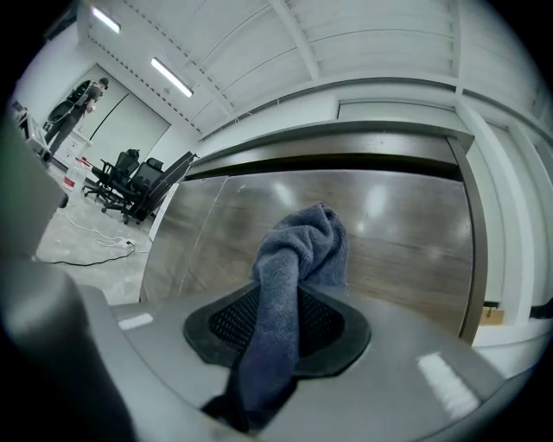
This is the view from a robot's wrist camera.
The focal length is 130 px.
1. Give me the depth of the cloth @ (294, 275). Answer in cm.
~8.8 cm
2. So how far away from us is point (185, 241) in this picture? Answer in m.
~0.243 m
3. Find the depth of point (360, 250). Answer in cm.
~9.4 cm
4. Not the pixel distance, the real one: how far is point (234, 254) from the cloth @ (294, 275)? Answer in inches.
~3.9 in
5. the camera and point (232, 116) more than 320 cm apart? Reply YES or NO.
NO
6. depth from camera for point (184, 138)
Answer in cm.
~278.5 cm
